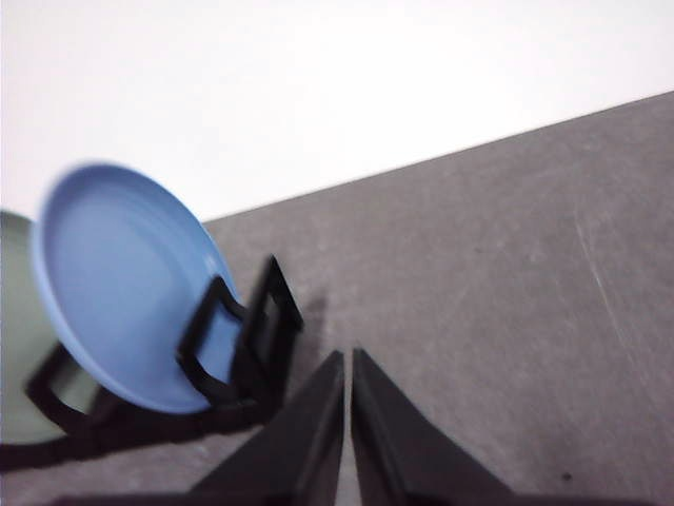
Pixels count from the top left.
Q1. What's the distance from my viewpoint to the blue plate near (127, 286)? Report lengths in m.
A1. 0.367 metres

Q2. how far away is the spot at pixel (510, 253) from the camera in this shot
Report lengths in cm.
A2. 45.3 centimetres

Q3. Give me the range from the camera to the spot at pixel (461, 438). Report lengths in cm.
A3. 29.9 centimetres

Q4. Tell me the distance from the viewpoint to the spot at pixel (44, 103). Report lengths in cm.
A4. 69.9 centimetres

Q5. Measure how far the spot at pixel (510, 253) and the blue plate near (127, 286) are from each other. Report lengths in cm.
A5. 33.6 centimetres

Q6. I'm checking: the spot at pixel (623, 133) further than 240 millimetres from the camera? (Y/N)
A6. Y

